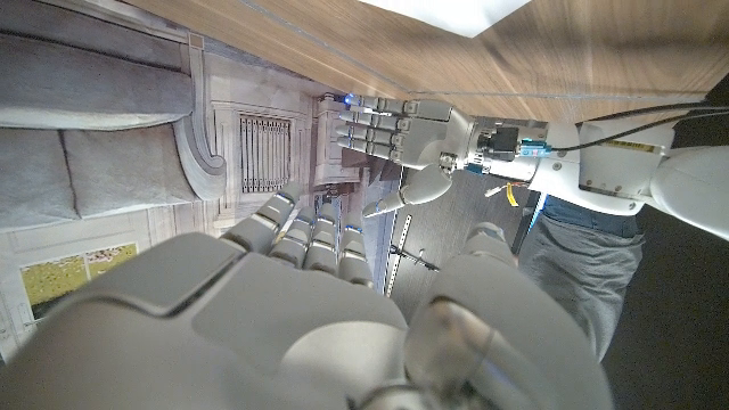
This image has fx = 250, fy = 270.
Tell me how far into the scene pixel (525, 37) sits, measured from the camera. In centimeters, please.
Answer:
That's 27.8 cm.
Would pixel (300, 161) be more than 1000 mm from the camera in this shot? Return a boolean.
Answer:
false
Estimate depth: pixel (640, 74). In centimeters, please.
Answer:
Close to 29.9 cm.
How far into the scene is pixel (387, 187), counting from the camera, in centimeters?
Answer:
Pixel (387, 187) sits about 105.3 cm away.
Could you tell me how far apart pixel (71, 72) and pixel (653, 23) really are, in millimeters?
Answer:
Best guess: 764 mm.
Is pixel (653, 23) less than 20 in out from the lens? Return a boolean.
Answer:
true
